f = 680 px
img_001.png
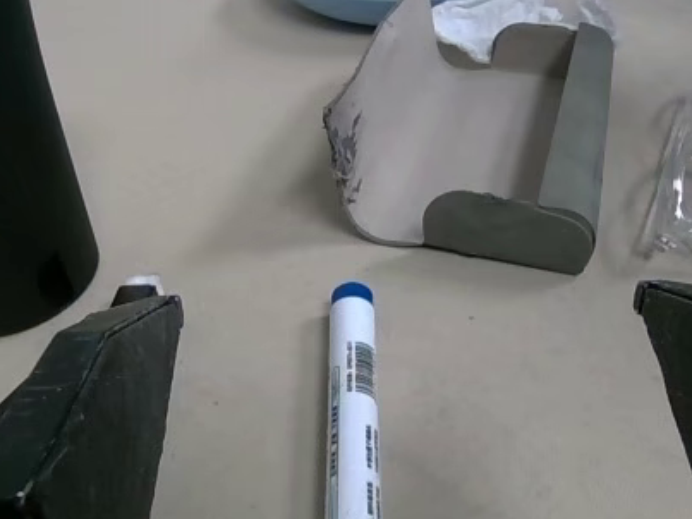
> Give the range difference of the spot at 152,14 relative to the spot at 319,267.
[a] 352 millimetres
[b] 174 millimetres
b
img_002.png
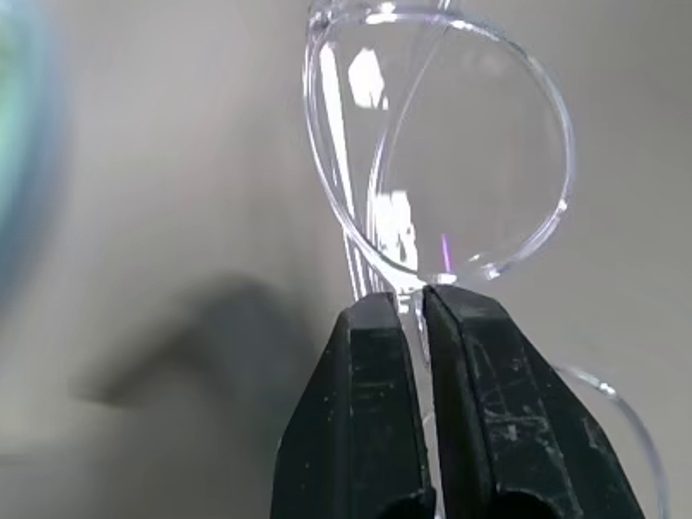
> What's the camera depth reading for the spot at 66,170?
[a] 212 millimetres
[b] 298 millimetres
a
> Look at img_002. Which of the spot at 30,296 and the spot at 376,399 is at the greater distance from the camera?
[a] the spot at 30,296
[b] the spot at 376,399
a
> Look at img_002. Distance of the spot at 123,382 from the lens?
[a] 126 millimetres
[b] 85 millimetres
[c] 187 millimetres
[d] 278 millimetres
c
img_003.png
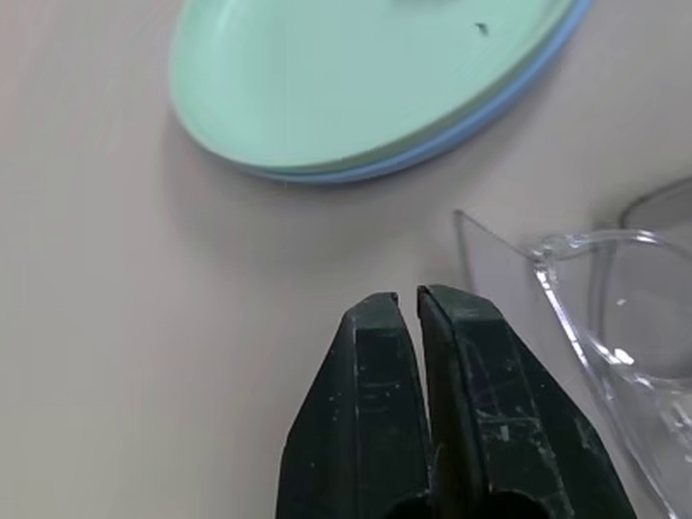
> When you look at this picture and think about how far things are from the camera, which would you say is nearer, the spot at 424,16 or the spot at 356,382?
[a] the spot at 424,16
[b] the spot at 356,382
b
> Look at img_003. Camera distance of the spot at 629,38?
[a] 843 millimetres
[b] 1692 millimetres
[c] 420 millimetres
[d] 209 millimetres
d
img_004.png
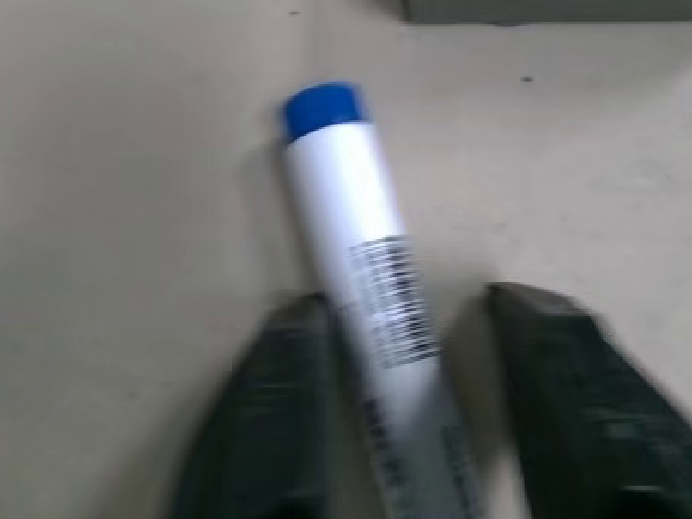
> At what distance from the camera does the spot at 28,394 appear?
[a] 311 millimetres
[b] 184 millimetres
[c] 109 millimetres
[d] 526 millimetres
c
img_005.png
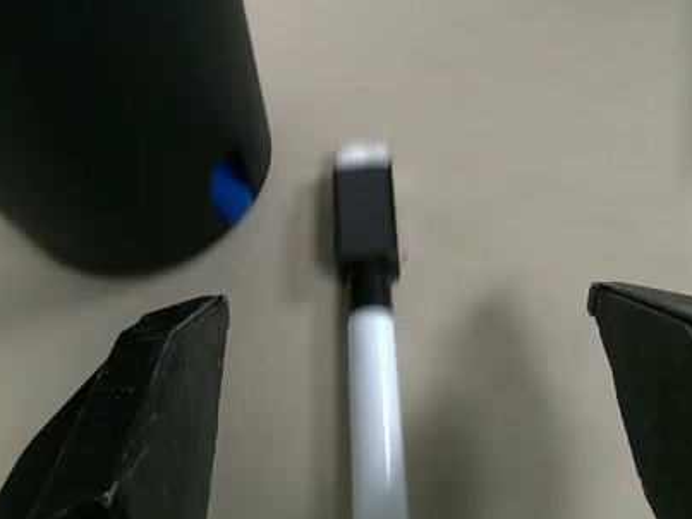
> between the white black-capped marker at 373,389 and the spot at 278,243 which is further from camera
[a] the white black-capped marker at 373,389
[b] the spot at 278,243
b
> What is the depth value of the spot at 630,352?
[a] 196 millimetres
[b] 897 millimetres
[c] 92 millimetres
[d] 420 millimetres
c
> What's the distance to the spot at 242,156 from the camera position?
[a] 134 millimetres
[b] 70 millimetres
a
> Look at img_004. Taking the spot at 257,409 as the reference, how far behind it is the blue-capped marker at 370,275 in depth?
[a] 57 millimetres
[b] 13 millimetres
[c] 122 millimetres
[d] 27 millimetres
d
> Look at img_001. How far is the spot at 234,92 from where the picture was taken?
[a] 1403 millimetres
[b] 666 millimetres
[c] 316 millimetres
c
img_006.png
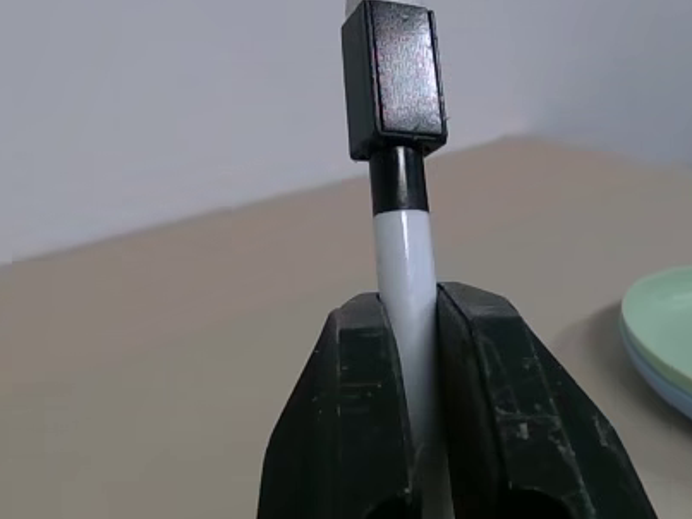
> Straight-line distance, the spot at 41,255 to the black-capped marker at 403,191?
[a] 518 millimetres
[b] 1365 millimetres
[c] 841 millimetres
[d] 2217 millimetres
a
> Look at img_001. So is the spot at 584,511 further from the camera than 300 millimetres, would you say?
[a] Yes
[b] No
b
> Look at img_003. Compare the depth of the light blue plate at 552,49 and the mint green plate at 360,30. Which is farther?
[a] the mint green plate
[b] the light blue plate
a
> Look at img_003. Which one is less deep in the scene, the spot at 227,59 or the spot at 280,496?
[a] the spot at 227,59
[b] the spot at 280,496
b
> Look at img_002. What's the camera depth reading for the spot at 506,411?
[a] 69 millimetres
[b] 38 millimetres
a
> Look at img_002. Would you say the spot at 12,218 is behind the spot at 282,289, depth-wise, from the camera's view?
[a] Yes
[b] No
a
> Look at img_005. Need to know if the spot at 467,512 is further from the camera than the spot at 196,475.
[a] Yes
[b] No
a
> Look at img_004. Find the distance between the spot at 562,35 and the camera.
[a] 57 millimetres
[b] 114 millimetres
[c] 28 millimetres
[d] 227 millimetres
b
